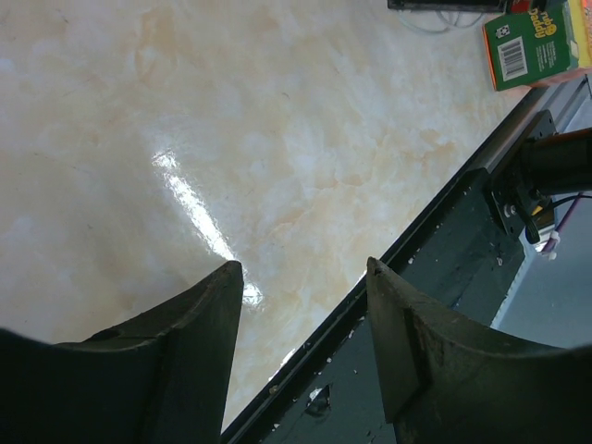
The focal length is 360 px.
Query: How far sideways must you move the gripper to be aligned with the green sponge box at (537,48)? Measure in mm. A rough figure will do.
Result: 221 to the right
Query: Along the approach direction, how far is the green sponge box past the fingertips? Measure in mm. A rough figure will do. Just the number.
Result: 264
